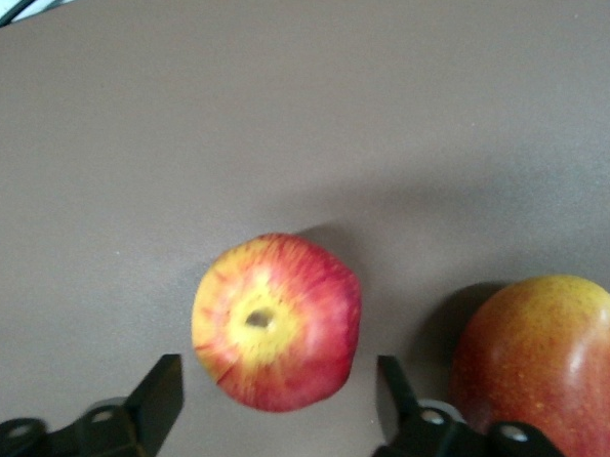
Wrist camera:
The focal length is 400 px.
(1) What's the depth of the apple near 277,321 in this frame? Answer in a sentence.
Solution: The estimated depth of the apple near 277,321 from the camera is 5.7in.
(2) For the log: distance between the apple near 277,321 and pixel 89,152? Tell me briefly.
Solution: The distance from the apple near 277,321 to pixel 89,152 is 6.1in.
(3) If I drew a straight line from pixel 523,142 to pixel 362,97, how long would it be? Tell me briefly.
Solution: The Euclidean distance from pixel 523,142 to pixel 362,97 measures 3.3in.
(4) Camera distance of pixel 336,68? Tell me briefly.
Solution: The z-distance from the camera to pixel 336,68 is 8.3in.
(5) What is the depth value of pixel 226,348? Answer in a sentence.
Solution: Seen from the camera, pixel 226,348 lies at a depth of 5.8in.
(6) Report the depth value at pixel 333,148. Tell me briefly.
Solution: The image puts pixel 333,148 at a depth of 8.2in.
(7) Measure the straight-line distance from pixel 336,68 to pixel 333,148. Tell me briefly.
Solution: Going straight from pixel 336,68 to pixel 333,148 covers 1.7in.
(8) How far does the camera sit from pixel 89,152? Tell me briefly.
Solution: Along the camera's viewing axis, pixel 89,152 is 8.8in out.
